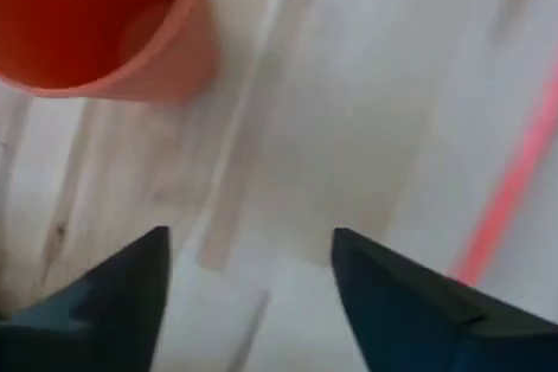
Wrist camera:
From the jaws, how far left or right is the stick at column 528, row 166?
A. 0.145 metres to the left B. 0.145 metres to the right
B.
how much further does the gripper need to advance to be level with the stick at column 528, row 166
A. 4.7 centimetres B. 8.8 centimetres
B.
